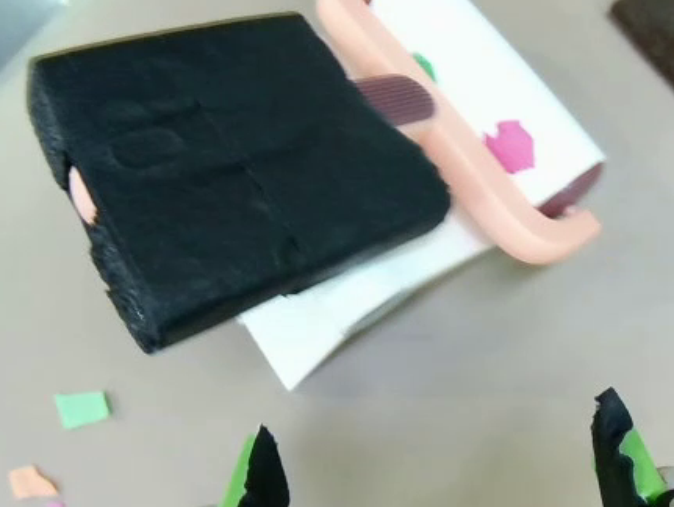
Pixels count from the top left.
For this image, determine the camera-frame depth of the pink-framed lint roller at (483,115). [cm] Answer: 18.3 cm
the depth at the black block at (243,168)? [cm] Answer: 12.6 cm
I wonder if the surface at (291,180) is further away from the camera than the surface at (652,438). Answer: no
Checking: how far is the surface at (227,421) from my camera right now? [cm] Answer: 24.9 cm
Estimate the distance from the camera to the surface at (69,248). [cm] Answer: 28.0 cm
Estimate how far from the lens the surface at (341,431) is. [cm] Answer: 23.8 cm
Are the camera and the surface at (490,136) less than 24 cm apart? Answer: yes
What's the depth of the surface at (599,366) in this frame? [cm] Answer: 21.7 cm
